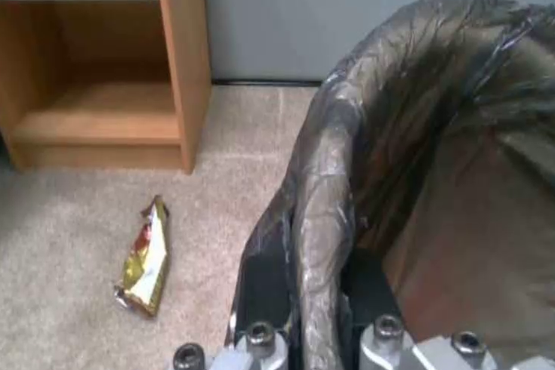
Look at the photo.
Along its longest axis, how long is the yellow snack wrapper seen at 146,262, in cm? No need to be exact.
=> Looks like 18 centimetres.
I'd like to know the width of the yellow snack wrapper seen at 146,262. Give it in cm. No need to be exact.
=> Approximately 7 centimetres.
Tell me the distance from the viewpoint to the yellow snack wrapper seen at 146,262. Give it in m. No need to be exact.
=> Around 0.65 metres.
